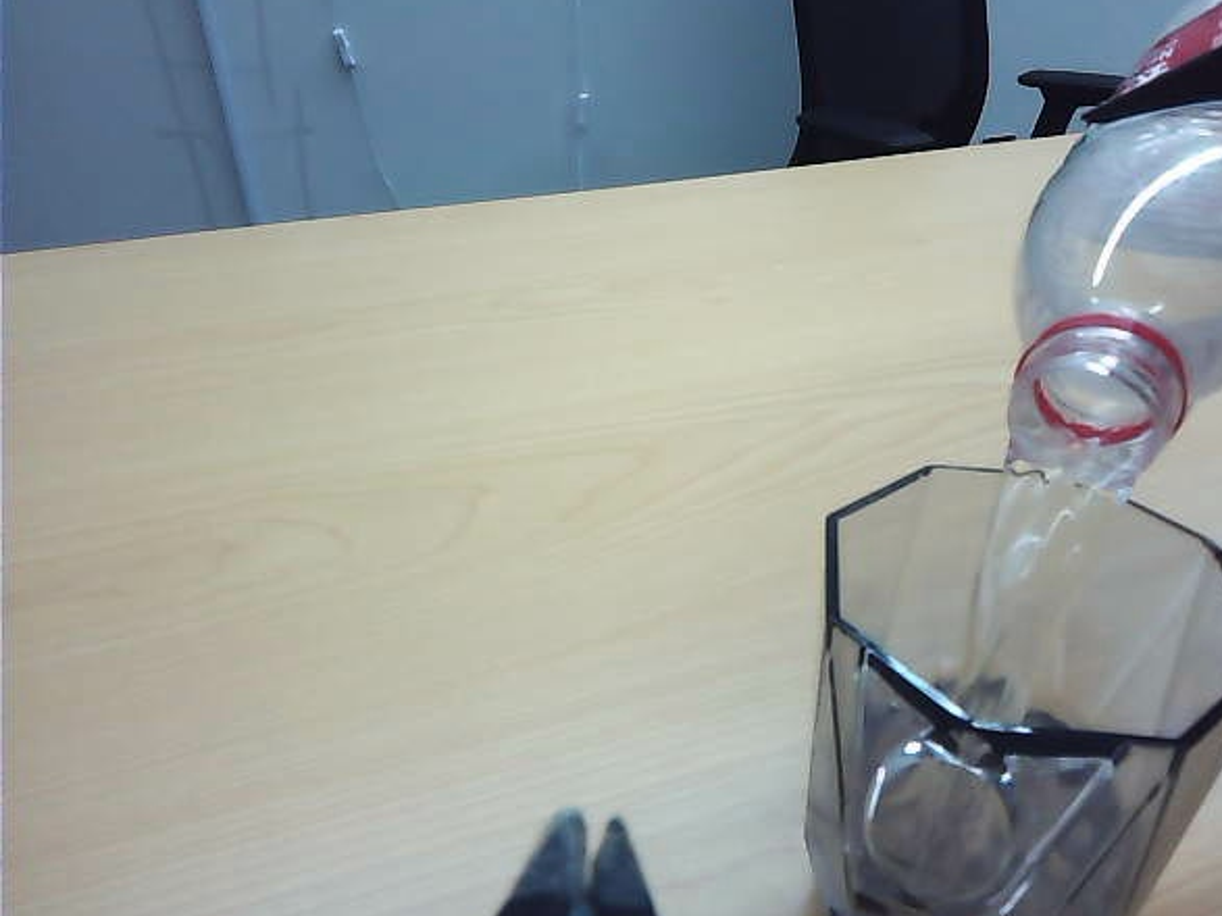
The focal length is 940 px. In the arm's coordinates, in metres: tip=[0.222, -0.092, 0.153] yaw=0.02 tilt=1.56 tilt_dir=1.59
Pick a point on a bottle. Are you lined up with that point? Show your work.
Bottle: at (1146, 300)
Where the gripper would land if it went straight down: below the picture
Offset right in the picture ≈ 0.101 m
Offset up in the picture ≈ 0.122 m
Picture right, in the arm's axes = (cos(yaw), sin(yaw)) = (cos(0.02), sin(0.02)) = (1.000, 0.020)
Picture up, in the arm's axes = (-sin(yaw), cos(yaw)) = (-0.020, 1.000)
Move = offset right × picture right + offset up × picture up = 0.101 × (1.000, 0.020) + 0.122 × (-0.020, 1.000) = (0.099, 0.124) m
Target = tip + move = (0.222, -0.092) + (0.099, 0.124) = (0.321, 0.032) m
Length of the move = √(0.099² + 0.124²) = 0.159 m
Lined up (within 0.02 m)? 0.159 ≥ 0.02, so no
